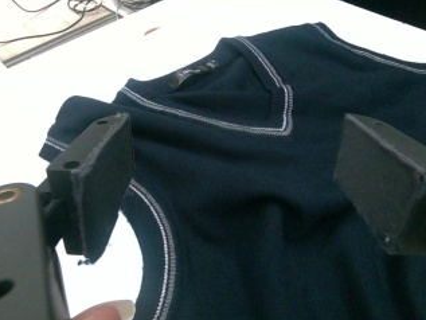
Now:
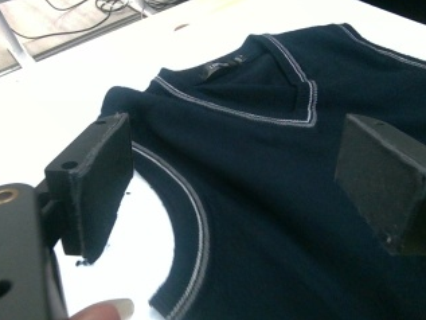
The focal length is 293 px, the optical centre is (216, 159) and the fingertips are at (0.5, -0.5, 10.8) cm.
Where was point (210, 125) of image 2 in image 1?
[181, 137]
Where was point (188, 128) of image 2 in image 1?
[158, 141]
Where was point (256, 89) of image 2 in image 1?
[229, 96]
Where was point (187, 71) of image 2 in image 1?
[156, 80]
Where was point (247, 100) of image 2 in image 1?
[220, 107]
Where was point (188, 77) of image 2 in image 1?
[157, 86]
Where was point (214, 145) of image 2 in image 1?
[185, 158]
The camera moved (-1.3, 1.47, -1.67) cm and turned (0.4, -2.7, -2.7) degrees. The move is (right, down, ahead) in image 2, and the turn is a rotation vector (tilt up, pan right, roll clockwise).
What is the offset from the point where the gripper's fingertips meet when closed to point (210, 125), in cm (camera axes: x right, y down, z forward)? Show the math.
Same point in image 1: (181, 137)
Lens distortion: small
Corrected for the turn = (181, 137) rotated by (-0.4, 2.7, 2.7) degrees = (196, 138)
Disparity in x = 196 - 210 = -14 px
Pixels from centre = 196 - 216 = -20 px
Depth = (focal length * move right - pixels from centre * move ahead) / disparity = (293 * (-1.3) - (-20) * (-1.67)) / (-14) = (-380.9 - 33.4) / (-14) = -414.3 / (-14) = 29.6 cm
Right of the camera = (x - centre x) * depth / focal length = (210 - 216) * 29.6 / 293 = -0.6 cm
Down from the camera = (y - centre y) * depth / focal length = (125 - 159) * 29.6 / 293 = -3.4 cm
From the fingertips = (right, down, depth) - fingertips = (-0.6, -3.4, 29.6) - (0.5, -0.5, 10.8) = (-1.1, -2.9, 18.8) cm
Would the fingertips close on that exact spot? no
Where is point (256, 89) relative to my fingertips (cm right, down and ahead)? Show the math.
Same point in image 1: (229, 96)
Lens distortion: small
Corrected for the turn = (229, 96) rotated by (-0.4, 2.7, 2.7) degrees = (246, 99)
Disparity in x = 246 - 256 = -10 px
Pixels from centre = 246 - 216 = 30 px
Depth = (focal length * move right - pixels from centre * move ahead) / disparity = (293 * (-1.3) - 30 * (-1.67)) / (-10) = (-380.9 - (-50.1)) / (-10) = -330.8 / (-10) = 33.1 cm
Right of the camera = (x - centre x) * depth / focal length = (256 - 216) * 33.1 / 293 = 4.5 cm
Down from the camera = (y - centre y) * depth / focal length = (89 - 159) * 33.1 / 293 = -7.9 cm
From the fingertips = (right, down, depth) - fingertips = (4.5, -7.9, 33.1) - (0.5, -0.5, 10.8) = (4.0, -7.4, 22.3) cm
Would the fingertips close on that exact spot? no
